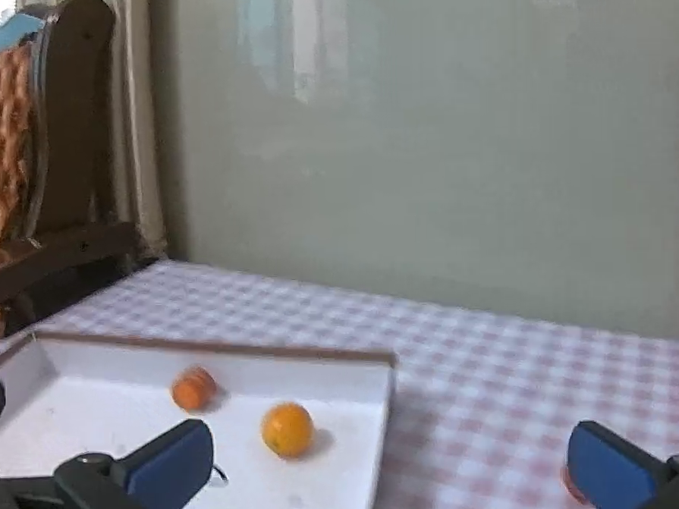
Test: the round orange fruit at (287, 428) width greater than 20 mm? Yes
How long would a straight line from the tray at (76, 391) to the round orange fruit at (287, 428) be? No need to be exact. 214 mm
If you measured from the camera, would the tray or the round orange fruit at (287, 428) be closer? The round orange fruit
